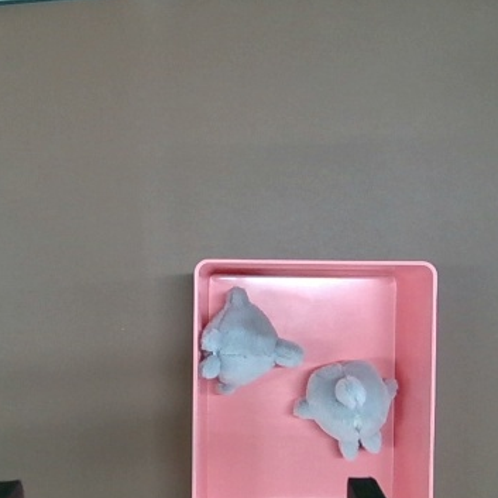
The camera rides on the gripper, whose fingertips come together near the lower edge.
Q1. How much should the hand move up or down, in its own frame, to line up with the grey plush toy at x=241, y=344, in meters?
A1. 0.043 down

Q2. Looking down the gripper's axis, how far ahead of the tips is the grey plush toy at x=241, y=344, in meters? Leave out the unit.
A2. 0.397

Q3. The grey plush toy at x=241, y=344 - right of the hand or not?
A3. yes

